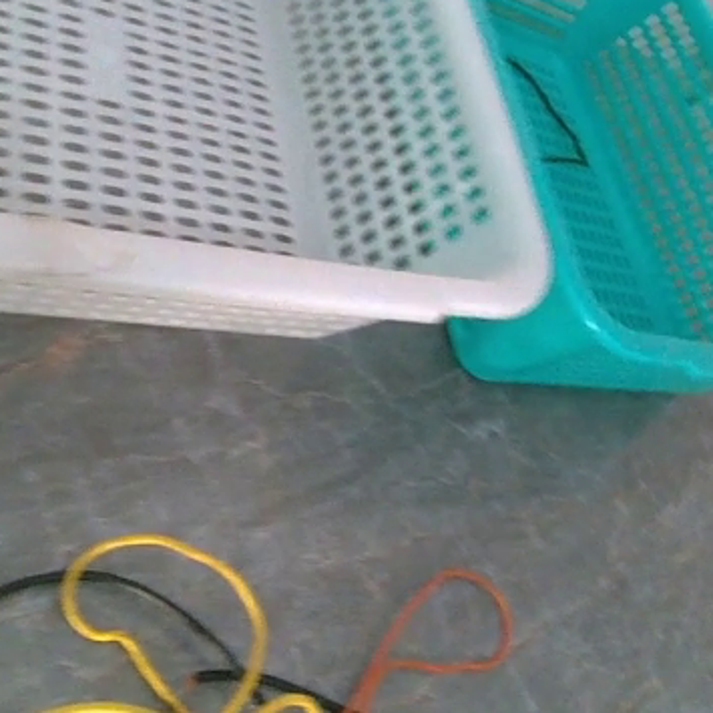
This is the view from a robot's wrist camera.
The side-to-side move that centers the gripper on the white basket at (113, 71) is 0.11m left.
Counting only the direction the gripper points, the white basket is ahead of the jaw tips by 0.30m.
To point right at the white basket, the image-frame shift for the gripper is up.
